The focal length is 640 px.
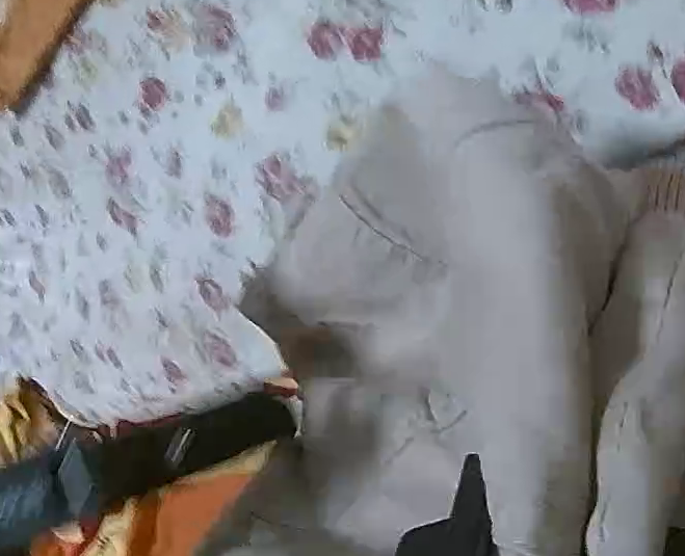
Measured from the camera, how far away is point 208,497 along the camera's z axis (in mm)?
415

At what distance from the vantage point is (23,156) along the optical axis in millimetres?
564

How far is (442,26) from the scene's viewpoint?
27.2 cm

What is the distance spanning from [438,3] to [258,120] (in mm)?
132

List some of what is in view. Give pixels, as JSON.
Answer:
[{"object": "beige garment", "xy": [531, 324]}]

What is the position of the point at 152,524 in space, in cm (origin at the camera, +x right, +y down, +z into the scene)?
(-15.5, 18.0, 45.1)

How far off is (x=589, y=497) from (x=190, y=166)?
36.7cm

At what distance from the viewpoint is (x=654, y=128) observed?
0.735ft

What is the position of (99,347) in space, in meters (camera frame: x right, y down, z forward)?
(-0.236, 0.061, 0.578)

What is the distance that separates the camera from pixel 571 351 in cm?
10.3

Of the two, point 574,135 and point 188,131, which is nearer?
point 574,135

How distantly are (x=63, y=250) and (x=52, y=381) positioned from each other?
7.23 inches

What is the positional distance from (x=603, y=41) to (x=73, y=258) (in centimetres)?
50.6

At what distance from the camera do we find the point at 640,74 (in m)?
0.22

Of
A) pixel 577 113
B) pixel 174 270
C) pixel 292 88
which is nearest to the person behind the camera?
pixel 577 113

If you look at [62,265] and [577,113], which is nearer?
[577,113]

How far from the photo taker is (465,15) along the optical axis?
0.26 m

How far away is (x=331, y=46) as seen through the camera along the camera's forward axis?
1.043ft
